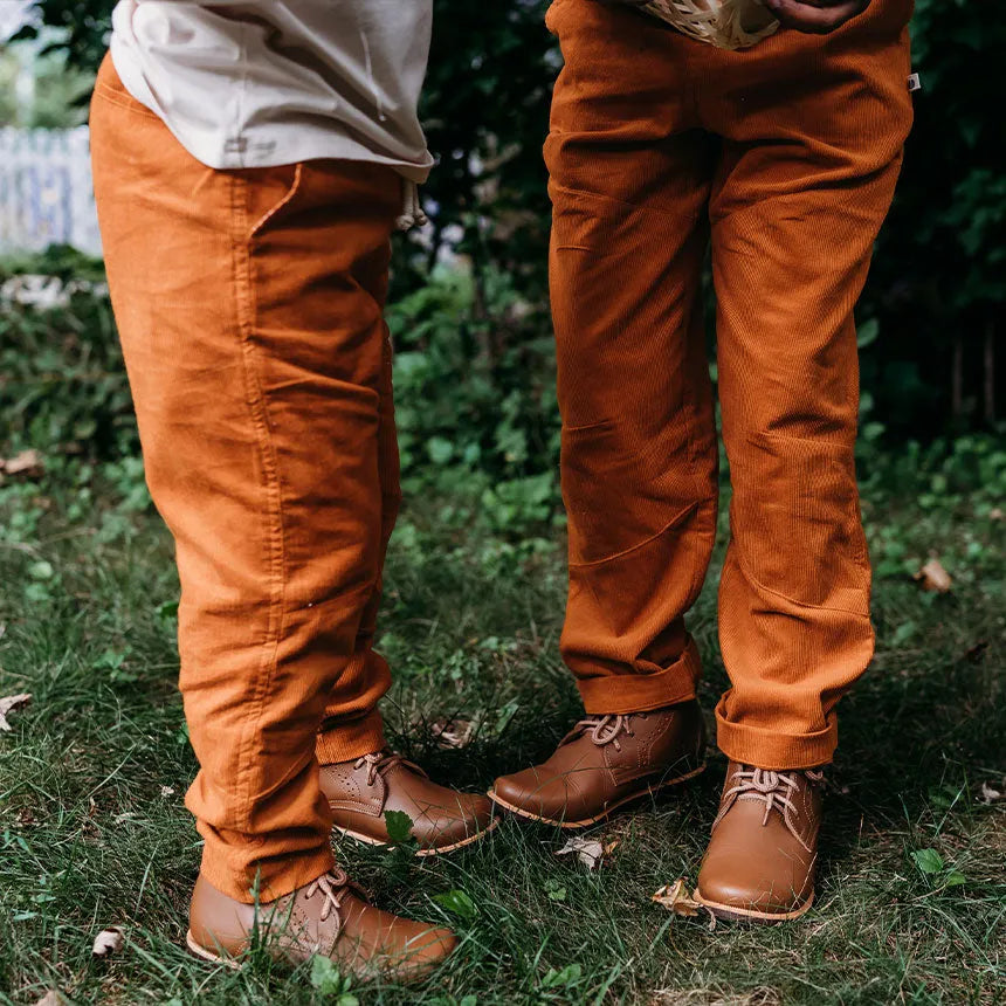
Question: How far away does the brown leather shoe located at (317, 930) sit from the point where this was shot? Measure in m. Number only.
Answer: 1.27

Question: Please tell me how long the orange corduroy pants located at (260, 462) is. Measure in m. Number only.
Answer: 0.58

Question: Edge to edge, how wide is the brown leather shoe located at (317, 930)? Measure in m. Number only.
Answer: 0.06

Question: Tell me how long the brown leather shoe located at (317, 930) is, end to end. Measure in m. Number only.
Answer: 0.20

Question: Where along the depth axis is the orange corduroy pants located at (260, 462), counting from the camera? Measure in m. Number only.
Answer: 1.18

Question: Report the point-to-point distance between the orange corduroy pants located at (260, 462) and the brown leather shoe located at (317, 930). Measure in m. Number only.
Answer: 0.36

